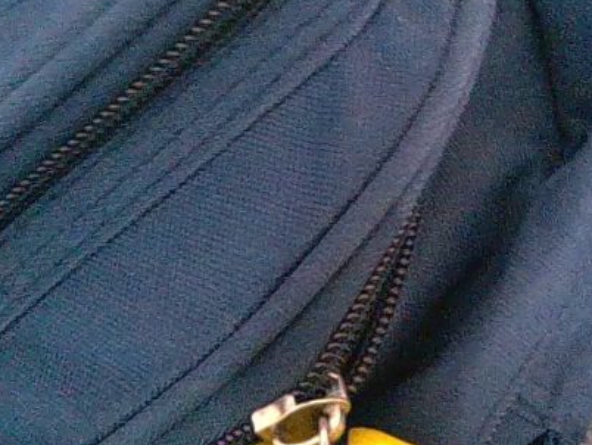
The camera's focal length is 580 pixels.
Looking at this photo, what's the depth of the spot at x=311, y=251? Reply in plain English.
Answer: Estimated at 8.7 centimeters.
The spot at x=226, y=335 from the spot at x=152, y=394, distance? Reply in plain English.
Answer: Somewhere around 1.4 centimeters.
Straight-line distance, the spot at x=339, y=439 to the spot at x=149, y=379? Reply in plain English.
Answer: Best guess: 3.0 centimeters.
How far from the camera would you say the spot at x=152, y=394 is? Reply in plain English.
Answer: The spot at x=152, y=394 sits about 8.7 centimeters away.
